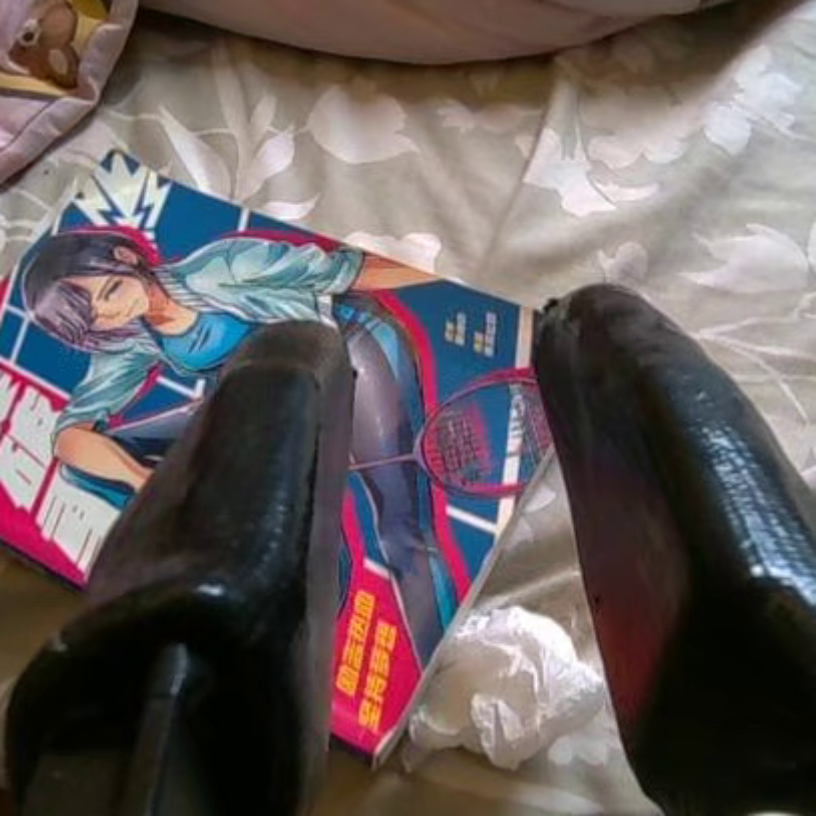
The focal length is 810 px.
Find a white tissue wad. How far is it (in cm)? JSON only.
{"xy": [512, 686], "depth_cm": 23.1}
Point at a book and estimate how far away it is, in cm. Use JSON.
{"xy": [39, 418], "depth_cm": 27.7}
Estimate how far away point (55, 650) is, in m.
0.071
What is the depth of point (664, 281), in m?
0.303
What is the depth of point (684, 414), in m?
0.070
